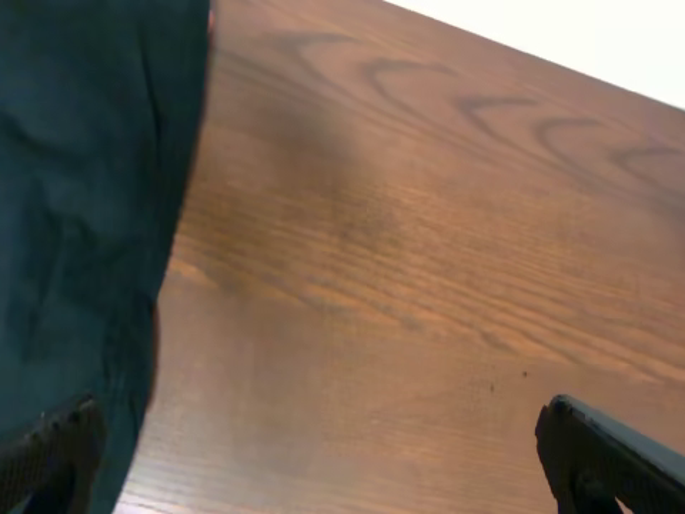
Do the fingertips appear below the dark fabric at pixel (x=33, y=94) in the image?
yes
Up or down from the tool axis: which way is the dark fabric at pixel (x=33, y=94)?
up
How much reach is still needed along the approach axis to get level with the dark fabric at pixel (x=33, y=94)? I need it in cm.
25.0 centimetres
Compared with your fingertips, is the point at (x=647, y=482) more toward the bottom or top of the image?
bottom
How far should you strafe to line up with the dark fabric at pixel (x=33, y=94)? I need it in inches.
left: 7.7 inches
